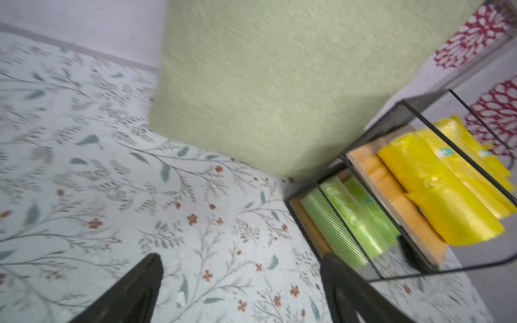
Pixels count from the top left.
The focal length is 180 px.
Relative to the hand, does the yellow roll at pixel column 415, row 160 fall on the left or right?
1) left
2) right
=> 2
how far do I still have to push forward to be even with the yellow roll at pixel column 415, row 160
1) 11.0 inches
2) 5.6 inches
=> 2
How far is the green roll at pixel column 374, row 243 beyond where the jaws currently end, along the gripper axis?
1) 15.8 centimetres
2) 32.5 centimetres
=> 1
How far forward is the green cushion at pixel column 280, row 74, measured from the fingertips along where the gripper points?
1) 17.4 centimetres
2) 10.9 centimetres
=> 1
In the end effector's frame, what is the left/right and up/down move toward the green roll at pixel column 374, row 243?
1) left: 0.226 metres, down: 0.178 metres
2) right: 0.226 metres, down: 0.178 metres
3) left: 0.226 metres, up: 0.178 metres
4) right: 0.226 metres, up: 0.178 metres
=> 2
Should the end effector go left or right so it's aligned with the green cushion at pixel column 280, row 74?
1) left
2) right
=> 2
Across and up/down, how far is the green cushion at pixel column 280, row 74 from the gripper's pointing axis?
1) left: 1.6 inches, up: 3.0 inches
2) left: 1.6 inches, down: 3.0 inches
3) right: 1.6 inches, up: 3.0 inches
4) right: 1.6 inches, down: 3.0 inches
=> 3
